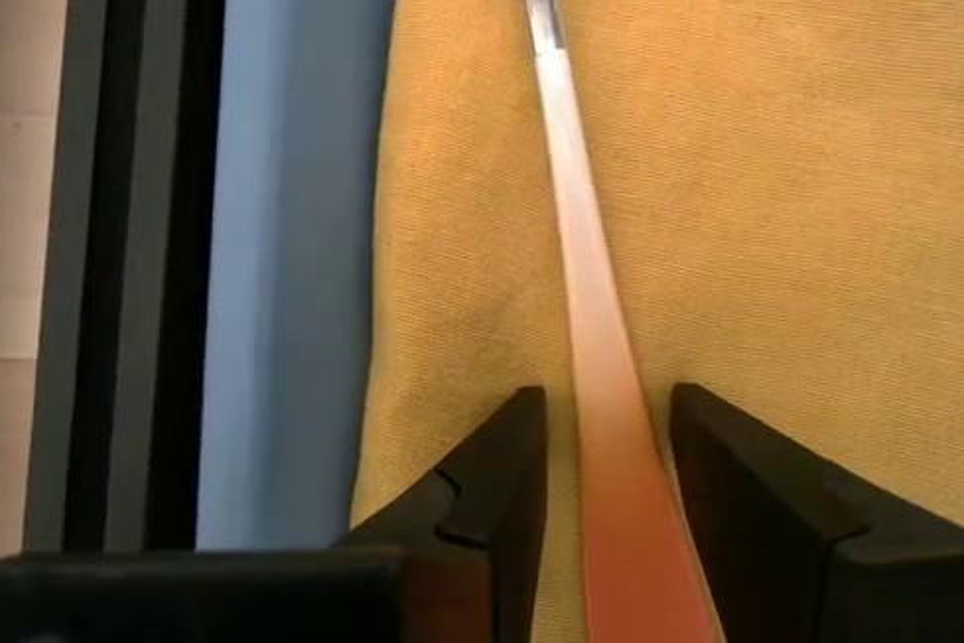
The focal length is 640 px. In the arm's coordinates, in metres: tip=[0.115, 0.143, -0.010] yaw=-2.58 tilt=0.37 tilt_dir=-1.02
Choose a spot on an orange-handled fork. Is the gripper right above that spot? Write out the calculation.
Orange-handled fork: at (588, 350)
Spot straight below the gripper: (602, 406)
Error right in the picture ≈ -0.003 m
Error up in the picture ≈ 0.010 m
Picture right, in the arm's axes = (cos(yaw), sin(yaw)) = (cos(-2.58), sin(-2.58)) = (-0.846, -0.533)
Picture up, in the arm's axes = (-sin(yaw), cos(yaw)) = (0.533, -0.846)
Move = error right × picture right + error up × picture up = -0.003 × (-0.846, -0.533) + 0.010 × (0.533, -0.846) = (0.008, -0.007) m
New position = tip + move = (0.115, 0.143) + (0.008, -0.007) = (0.123, 0.136) m
Length of the move = √(0.008² + (-0.007)²) = 0.011 m
Lined up (within 0.02 m)? 0.011 < 0.02, so yes
